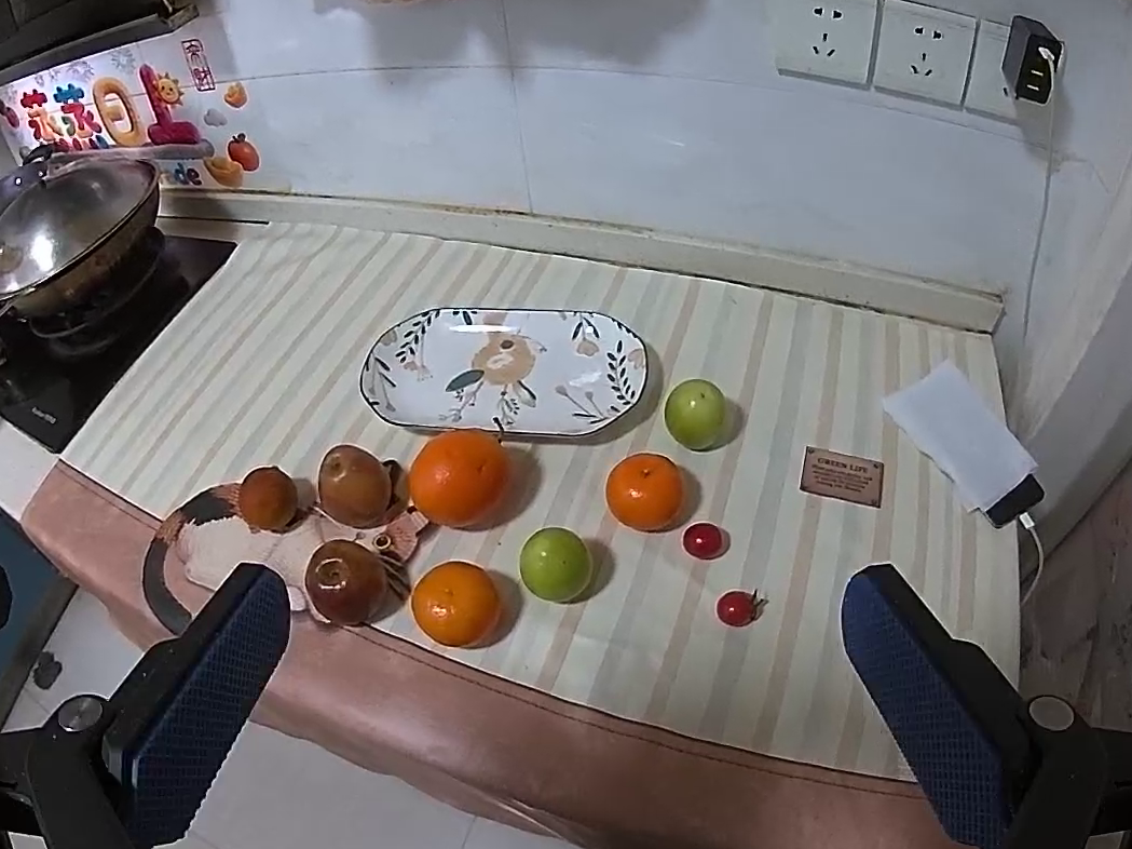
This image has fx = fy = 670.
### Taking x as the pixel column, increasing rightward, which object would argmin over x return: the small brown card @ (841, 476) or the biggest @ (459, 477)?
The biggest

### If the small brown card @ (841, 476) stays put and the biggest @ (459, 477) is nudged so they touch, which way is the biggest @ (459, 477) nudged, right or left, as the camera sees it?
Right

